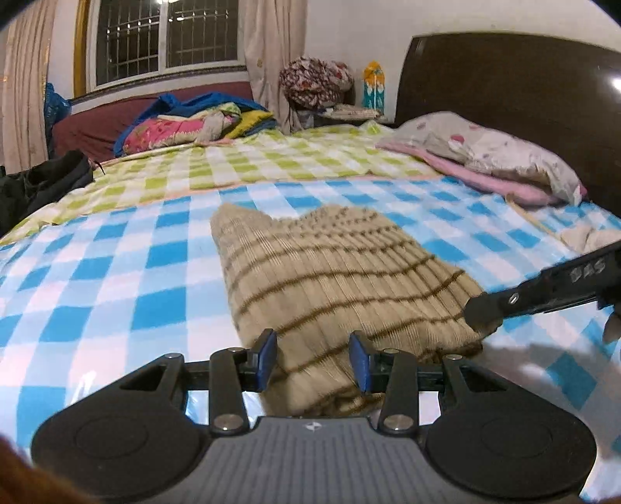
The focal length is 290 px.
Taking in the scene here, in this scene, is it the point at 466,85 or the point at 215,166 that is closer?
the point at 215,166

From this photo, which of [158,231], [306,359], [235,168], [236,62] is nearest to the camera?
[306,359]

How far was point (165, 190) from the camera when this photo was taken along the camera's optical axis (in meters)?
0.55

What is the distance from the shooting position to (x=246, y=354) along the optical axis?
105 mm

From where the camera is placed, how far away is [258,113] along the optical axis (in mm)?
1677

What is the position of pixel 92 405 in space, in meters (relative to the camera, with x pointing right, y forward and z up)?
(-0.057, 0.053, -0.036)

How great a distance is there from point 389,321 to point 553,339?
0.23 meters

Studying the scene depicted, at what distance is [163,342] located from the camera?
21.1cm

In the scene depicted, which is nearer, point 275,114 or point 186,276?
point 186,276

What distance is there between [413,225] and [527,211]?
347 millimetres

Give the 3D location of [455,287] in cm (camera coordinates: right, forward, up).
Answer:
(10.2, 19.0, -1.3)

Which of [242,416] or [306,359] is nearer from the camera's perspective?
[242,416]

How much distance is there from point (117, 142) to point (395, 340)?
2111 millimetres

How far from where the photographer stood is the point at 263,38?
1.59 m

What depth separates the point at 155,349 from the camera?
204mm

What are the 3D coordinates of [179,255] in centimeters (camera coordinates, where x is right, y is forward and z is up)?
(-16.5, 33.1, 1.7)

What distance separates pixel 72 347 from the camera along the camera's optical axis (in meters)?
0.19

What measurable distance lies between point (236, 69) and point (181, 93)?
1.550 ft

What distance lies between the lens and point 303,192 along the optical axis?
0.54 m

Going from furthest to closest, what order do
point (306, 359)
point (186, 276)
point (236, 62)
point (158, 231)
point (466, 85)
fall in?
1. point (236, 62)
2. point (466, 85)
3. point (158, 231)
4. point (186, 276)
5. point (306, 359)

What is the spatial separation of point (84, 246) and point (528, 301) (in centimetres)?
52.8

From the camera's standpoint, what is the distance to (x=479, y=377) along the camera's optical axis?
0.08m

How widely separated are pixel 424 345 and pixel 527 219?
51.0cm
